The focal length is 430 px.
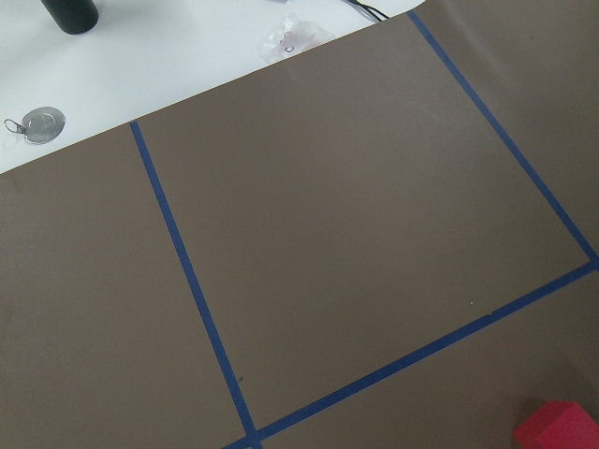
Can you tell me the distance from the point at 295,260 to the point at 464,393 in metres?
0.216

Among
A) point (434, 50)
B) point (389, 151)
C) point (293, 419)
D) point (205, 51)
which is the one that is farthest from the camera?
point (205, 51)

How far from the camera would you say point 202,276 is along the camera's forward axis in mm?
480

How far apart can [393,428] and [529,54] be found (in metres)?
0.491

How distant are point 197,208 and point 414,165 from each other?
0.261m

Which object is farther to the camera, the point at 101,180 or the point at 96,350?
the point at 101,180

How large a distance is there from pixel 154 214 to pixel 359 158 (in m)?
0.251

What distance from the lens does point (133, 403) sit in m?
0.436

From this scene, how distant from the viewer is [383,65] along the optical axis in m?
0.569

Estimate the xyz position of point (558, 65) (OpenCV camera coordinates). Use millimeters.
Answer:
(333, -208, 557)

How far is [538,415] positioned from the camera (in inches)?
15.93

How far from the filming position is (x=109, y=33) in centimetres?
71.7

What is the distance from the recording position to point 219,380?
0.440m

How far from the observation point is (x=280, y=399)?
0.432 m

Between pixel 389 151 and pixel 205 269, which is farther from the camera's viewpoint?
pixel 389 151

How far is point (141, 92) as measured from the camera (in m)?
0.674

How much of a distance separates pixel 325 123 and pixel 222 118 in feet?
0.428

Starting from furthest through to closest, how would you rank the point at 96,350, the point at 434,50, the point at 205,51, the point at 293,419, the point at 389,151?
the point at 205,51 → the point at 434,50 → the point at 389,151 → the point at 96,350 → the point at 293,419

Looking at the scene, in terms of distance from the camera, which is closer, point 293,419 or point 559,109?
point 293,419

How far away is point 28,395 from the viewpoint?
0.443 m

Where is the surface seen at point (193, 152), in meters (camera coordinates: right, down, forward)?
(-0.131, -0.091, 0.535)

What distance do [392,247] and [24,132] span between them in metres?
0.573

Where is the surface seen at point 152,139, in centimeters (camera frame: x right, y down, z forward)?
(-18.5, -10.8, 54.4)
